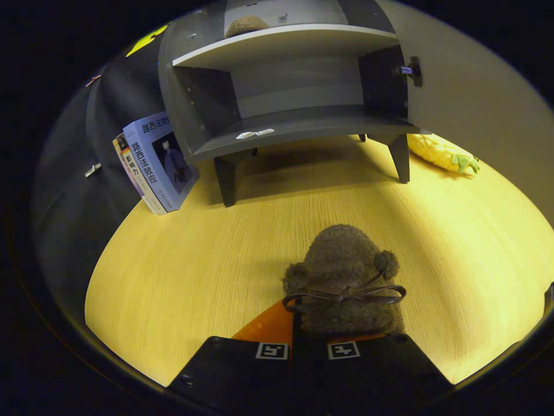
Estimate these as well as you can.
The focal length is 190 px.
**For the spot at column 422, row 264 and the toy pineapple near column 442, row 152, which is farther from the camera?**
The toy pineapple near column 442, row 152 is further.

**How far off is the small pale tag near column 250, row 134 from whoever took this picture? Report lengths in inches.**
Estimated at 10.1 inches.

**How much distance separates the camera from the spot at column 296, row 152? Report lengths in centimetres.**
Its depth is about 46.9 centimetres.

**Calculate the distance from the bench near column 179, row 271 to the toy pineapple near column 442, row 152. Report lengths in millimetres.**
That's roughly 558 millimetres.

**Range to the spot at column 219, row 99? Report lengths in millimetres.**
It's 344 millimetres away.

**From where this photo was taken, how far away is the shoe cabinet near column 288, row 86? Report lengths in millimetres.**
388 millimetres from the camera.

